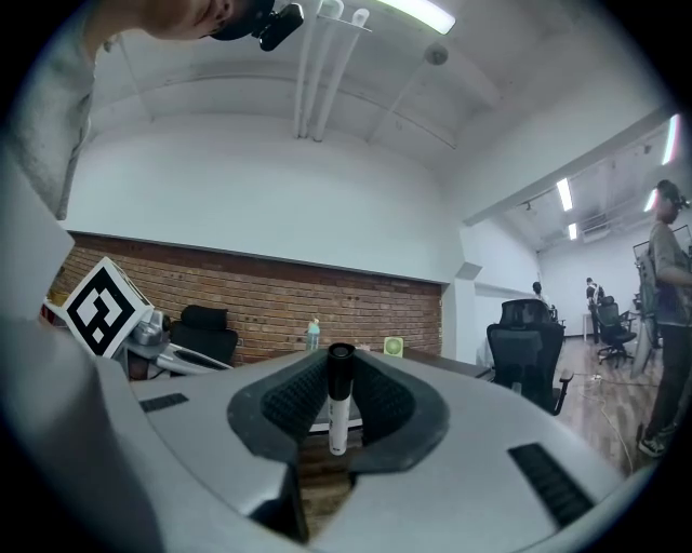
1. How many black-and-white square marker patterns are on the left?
One is clearly visible.
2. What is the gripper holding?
It is holding a marker with a black cap and a white body.
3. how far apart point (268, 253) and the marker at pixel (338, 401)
3.8ft
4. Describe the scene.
This is a wide fisheye view of an office with white walls, a strip of brick wall and a wooden floor. A light grey gripper fills the foreground, with a person close by at the upper left. Office chairs and a few other people can be seen on the right.
